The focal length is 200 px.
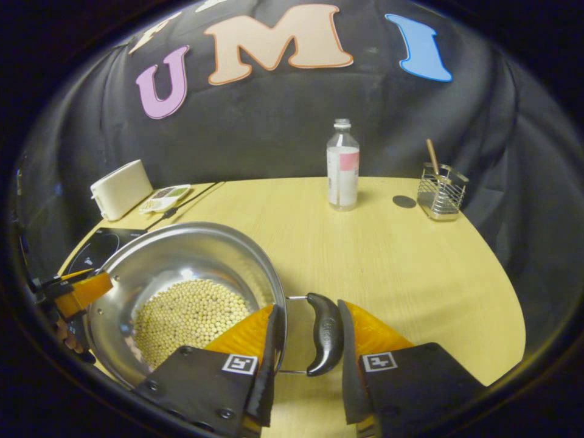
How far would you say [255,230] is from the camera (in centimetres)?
37.5

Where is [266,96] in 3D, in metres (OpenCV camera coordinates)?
(-0.074, -0.360, 0.410)

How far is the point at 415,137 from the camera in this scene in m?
0.404

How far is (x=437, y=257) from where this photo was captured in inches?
9.79

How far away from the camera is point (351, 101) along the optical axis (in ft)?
1.260

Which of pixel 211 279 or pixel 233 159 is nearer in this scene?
pixel 211 279

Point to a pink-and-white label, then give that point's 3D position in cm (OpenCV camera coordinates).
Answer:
[342, 165], at (9.2, -11.1, 33.7)

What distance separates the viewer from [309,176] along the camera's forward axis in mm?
556

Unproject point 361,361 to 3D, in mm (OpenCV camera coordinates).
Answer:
(28, 69, 58)

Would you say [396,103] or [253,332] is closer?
[253,332]

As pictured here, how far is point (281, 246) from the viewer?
1.075 ft

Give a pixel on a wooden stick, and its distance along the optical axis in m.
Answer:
[432,155], 0.315 m

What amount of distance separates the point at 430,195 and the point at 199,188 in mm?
655

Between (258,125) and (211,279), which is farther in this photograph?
(258,125)

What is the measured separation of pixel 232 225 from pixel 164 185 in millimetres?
484

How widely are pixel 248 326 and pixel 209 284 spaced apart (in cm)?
15.7

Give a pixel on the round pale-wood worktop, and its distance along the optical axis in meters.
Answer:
(402, 261), 0.258 meters

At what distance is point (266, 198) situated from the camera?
48.0 centimetres

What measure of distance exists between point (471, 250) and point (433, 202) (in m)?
0.135

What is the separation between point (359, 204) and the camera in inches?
16.15
